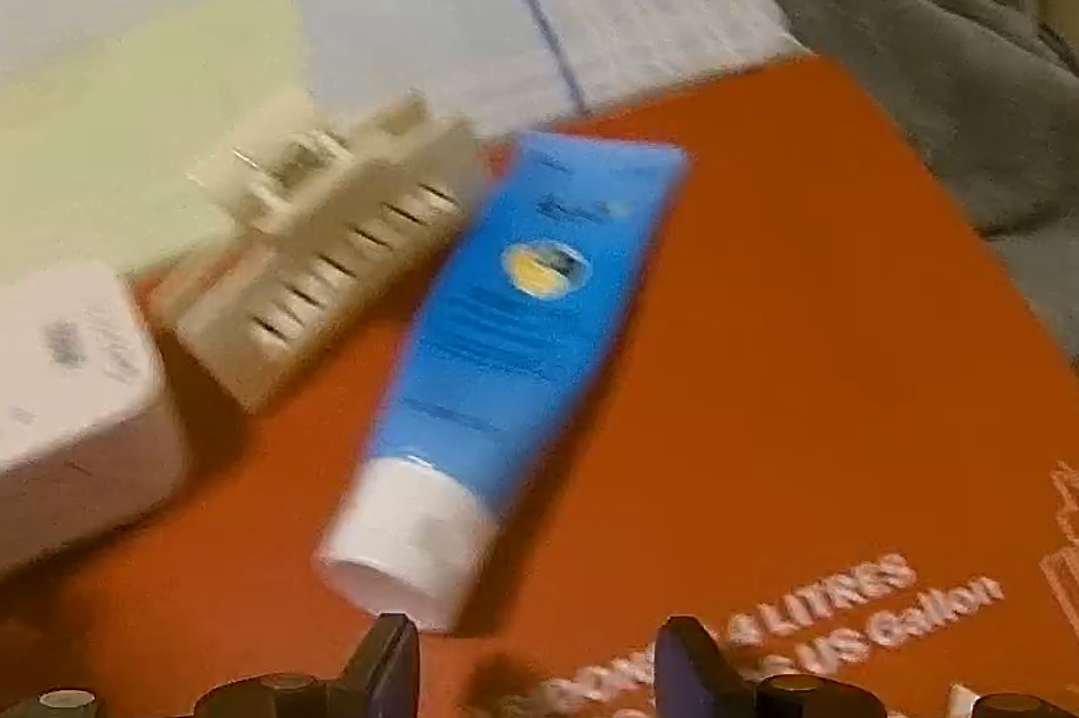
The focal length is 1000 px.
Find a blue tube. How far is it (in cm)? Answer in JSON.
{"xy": [524, 333], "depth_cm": 22.2}
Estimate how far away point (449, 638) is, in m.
0.201
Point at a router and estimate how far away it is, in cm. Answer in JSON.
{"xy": [5, 398], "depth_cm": 20.2}
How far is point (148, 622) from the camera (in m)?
0.214
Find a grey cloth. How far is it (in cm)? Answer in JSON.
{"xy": [978, 80], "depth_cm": 50.8}
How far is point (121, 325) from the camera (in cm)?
22.0
